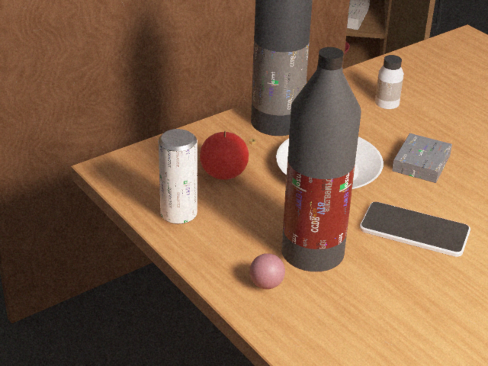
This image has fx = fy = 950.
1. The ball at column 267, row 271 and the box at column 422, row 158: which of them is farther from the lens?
The box
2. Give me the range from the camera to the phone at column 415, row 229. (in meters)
Roughly 1.36m
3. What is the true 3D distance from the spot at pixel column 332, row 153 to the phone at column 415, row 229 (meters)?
Roughly 0.25m
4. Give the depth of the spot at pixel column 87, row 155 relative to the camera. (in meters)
Roughly 1.96m
